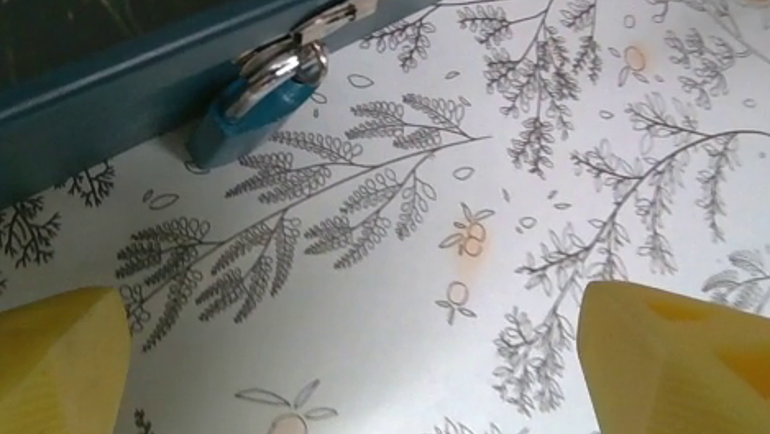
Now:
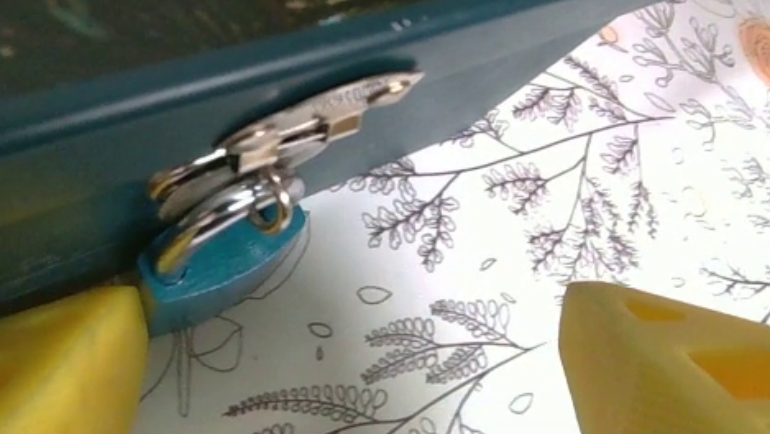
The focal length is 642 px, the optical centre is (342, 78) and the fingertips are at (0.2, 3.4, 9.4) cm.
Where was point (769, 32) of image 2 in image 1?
out of view
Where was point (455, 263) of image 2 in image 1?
[426, 70]
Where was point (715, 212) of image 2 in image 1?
[651, 70]
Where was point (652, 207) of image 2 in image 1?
[597, 57]
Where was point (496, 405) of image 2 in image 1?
[444, 170]
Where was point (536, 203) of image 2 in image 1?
[498, 37]
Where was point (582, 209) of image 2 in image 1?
[536, 48]
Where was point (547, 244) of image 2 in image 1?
[503, 69]
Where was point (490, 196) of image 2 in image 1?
[461, 27]
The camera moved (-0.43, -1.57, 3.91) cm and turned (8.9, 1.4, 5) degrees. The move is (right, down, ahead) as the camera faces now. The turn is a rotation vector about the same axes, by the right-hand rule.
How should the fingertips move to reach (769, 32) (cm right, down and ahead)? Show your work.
In image 1: out of view, so can't triangulate
Estimated depth ≈ 24.5 cm
Right of the camera ≈ 16.5 cm
Down from the camera ≈ -1.8 cm
Offset = (right, down, depth) - fingertips = (16.5, -1.8, 24.5) - (0.2, 3.4, 9.4) = (16.3, -5.2, 15.1) cm
Between the fingers? no
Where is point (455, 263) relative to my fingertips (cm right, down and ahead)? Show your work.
In image 1: (426, 70)
Lens distortion: small
Without the rotation = (426, 70) rotated by (-8.9, -1.4, -5) degrees = (414, 163)
Parallax in y = 163 - 263 = -100 px
Pixels from centre = 163 - 78 = 85 px
Depth = (focal length · move down - pixels from centre · move ahead) / parallax = (642 · (-1.57) - 85 · 3.91) / (-100) = (-1007.94 - 332.35) / (-100) = -1340.29 / (-100) = 13.4 cm
Right of the camera = (x - centre x) · depth / focal length = (455 - 342) · 13.4 / 642 = 2.4 cm
Down from the camera = (y - centre y) · depth / focal length = (263 - 78) · 13.4 / 642 = 3.9 cm
Offset = (right, down, depth) - fingertips = (2.4, 3.9, 13.4) - (0.2, 3.4, 9.4) = (2.2, 0.5, 4.0) cm
Between the fingers? no
